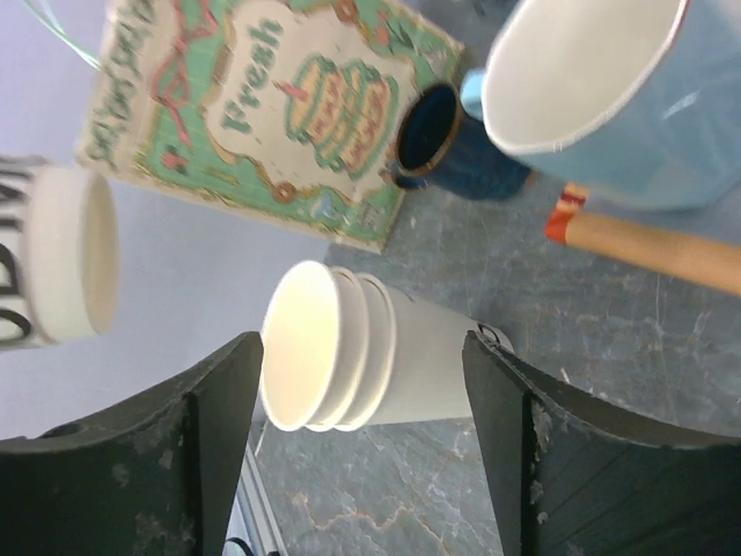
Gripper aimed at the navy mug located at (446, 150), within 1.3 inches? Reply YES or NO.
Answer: NO.
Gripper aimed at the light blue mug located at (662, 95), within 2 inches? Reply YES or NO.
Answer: NO.
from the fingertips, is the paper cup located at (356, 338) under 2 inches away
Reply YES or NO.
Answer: NO.
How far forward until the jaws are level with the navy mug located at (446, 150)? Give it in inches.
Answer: The forward offset of the navy mug located at (446, 150) from the gripper's fingertips along the tool axis is 6.1 inches.
